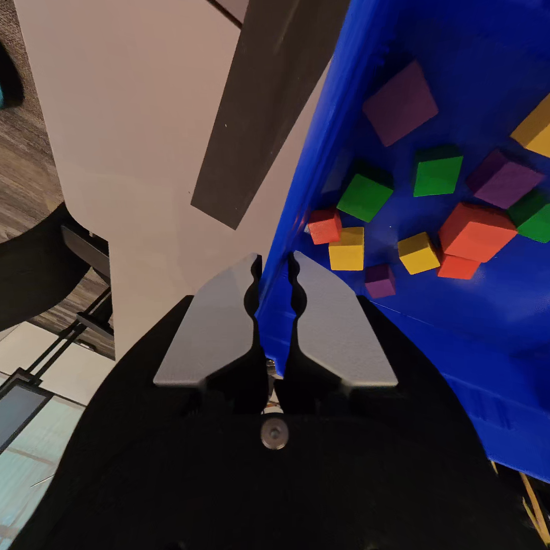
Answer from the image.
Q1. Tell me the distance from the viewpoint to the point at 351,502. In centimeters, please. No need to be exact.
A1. 4 centimeters

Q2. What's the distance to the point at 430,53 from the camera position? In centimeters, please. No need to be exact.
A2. 10 centimeters

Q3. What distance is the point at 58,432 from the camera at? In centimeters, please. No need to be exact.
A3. 329 centimeters

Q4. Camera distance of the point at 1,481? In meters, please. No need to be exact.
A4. 2.89 meters

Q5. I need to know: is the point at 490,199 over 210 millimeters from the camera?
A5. no

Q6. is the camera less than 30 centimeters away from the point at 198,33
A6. yes

